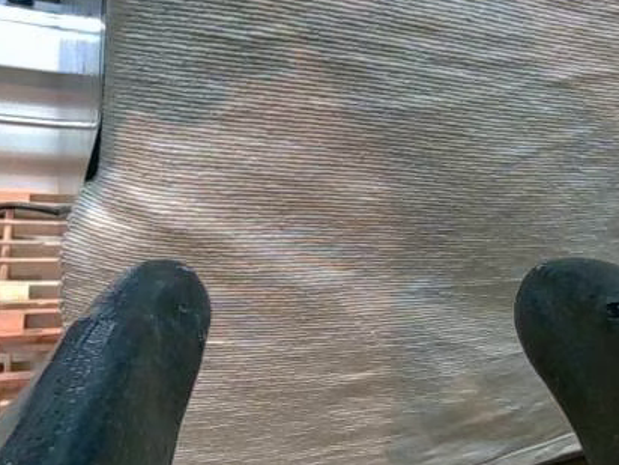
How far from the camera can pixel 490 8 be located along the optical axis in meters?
0.206

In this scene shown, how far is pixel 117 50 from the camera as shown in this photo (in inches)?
7.29

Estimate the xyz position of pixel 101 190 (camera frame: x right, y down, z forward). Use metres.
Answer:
(-0.069, -0.014, 0.200)

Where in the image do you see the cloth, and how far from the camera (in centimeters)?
(439, 152), 21.9 centimeters

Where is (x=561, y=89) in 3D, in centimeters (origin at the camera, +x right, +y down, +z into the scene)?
(9.7, -5.5, 23.1)

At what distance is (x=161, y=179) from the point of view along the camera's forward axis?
19.4cm

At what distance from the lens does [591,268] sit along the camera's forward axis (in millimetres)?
87

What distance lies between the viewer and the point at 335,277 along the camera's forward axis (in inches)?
8.79

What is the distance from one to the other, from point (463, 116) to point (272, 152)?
0.072 metres

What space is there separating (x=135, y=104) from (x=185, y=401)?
0.120 meters

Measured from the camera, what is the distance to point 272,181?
20.3 cm

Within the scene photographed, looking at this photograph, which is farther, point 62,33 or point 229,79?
point 62,33

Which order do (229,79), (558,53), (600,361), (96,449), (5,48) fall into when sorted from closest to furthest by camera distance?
1. (96,449)
2. (600,361)
3. (229,79)
4. (558,53)
5. (5,48)

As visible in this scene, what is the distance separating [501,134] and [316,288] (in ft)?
0.296

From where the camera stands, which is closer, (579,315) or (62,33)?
(579,315)

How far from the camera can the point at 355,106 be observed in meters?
0.202

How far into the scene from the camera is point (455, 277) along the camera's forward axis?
0.245m

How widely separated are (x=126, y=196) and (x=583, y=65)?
0.579 feet
